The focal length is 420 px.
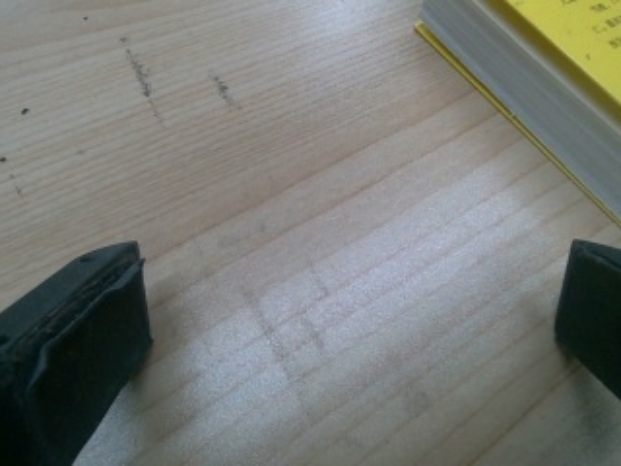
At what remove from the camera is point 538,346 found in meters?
0.096

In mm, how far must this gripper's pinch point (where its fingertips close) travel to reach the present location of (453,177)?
35

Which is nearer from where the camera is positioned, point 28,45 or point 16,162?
point 16,162

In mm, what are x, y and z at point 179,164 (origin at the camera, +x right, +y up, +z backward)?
(-37, 19, -118)

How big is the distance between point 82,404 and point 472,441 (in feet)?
0.245

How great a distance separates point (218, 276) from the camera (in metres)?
0.104

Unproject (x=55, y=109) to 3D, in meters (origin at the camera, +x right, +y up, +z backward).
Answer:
(-0.078, 0.038, -0.127)

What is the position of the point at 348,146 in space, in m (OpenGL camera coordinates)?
(0.011, 0.025, -0.121)

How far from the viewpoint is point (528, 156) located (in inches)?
4.69

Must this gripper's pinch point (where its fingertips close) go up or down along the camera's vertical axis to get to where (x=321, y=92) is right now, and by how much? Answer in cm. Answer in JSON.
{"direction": "up", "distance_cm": 4.5}

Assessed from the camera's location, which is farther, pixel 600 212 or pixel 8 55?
pixel 8 55

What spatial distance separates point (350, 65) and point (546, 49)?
0.056 m

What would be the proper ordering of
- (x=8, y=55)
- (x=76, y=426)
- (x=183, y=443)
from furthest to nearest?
(x=8, y=55), (x=183, y=443), (x=76, y=426)

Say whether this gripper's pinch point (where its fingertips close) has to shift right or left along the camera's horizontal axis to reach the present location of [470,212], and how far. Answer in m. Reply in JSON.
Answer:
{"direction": "right", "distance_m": 0.033}

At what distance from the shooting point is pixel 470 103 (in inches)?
5.03

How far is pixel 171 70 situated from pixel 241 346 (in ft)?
0.299

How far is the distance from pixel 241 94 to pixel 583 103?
9.2cm

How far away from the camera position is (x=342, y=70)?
134mm

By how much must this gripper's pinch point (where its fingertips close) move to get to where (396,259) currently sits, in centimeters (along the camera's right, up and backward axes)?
(1.3, -0.5, 0.6)

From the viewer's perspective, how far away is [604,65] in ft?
0.332

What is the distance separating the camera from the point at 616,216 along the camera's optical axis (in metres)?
0.109

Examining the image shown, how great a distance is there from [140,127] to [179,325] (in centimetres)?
6.2

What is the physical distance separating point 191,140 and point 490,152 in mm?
86

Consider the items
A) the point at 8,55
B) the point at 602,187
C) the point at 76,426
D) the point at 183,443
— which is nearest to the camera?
the point at 76,426

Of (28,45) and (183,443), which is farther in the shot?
(28,45)

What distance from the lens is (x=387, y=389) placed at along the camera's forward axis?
92mm

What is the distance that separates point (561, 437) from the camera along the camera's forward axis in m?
0.088
